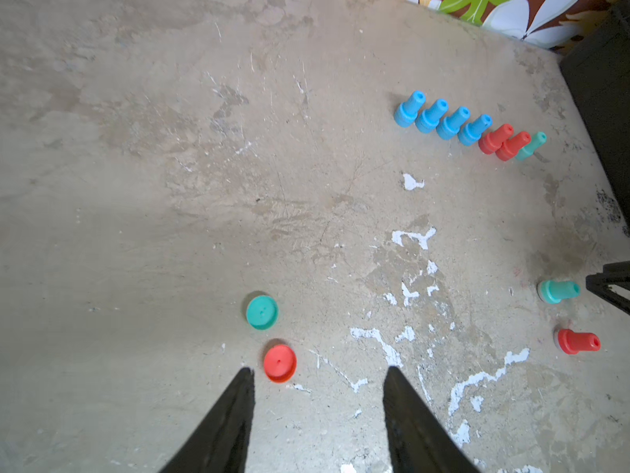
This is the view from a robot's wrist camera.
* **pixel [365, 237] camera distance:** 10.9 in.
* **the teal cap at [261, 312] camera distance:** 8.9 in.
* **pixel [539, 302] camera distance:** 12.6 in.
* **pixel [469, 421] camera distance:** 9.8 in.
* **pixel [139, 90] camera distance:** 10.0 in.
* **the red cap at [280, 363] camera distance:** 8.6 in.
